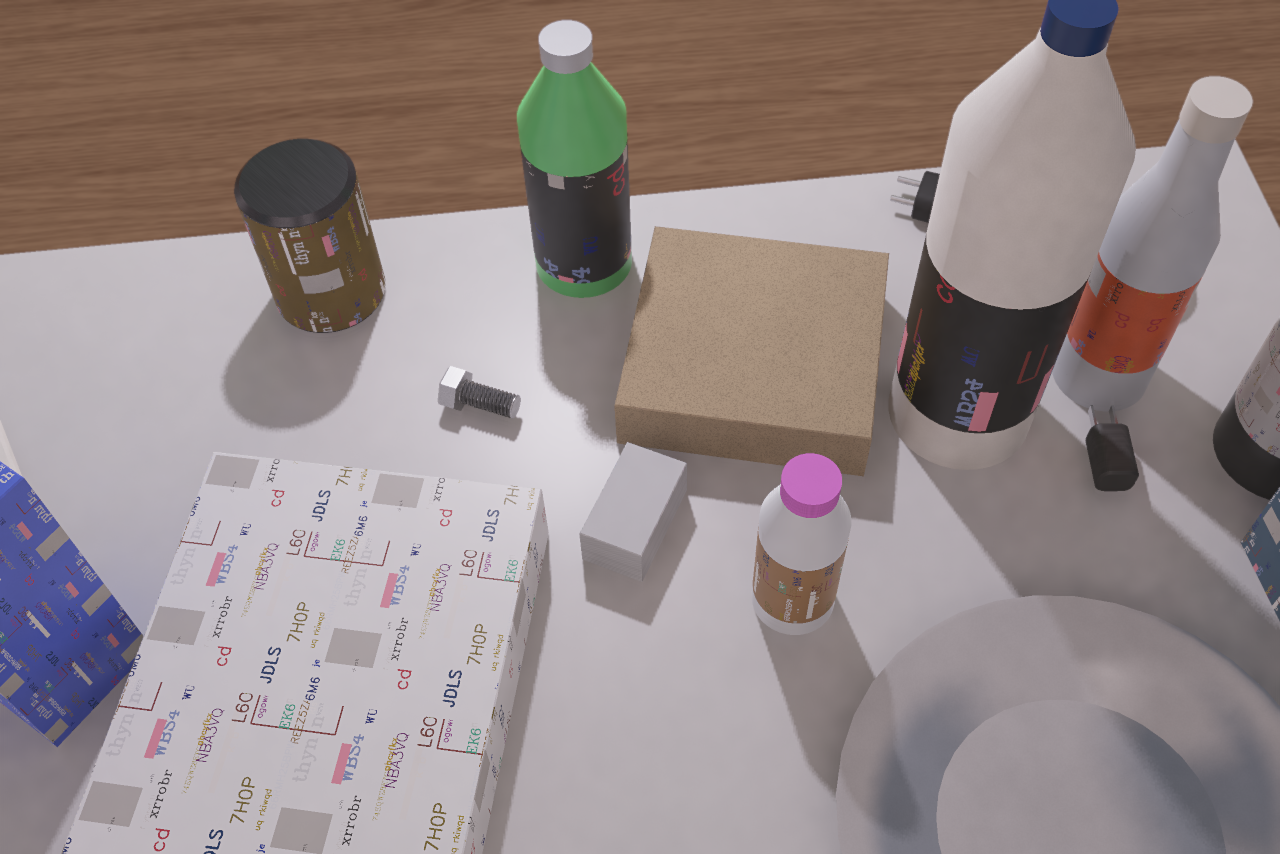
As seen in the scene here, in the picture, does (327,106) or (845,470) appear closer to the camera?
(845,470)

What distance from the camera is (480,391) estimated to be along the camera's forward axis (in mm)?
841

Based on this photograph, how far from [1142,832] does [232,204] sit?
5.980ft

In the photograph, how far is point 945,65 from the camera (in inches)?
91.19

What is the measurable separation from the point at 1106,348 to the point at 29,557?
597 mm

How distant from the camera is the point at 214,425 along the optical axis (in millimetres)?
854

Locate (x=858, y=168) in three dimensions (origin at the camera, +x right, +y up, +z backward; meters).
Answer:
(0.352, 0.417, -2.185)

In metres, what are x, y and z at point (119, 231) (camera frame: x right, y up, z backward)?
(-0.823, 0.309, -2.142)

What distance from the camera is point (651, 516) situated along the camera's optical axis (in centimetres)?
77.4

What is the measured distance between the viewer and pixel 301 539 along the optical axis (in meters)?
0.747

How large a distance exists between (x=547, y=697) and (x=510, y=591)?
67 mm

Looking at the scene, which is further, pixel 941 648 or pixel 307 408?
pixel 307 408

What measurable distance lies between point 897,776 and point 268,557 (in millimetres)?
357

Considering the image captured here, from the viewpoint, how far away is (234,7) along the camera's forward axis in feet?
8.007

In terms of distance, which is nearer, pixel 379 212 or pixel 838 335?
pixel 838 335

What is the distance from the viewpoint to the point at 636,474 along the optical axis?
79.0 cm

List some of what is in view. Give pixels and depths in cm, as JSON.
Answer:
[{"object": "plug", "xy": [1111, 454], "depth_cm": 80.2}, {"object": "bottle", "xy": [801, 546], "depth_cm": 68.7}]

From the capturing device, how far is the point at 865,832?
68.4cm
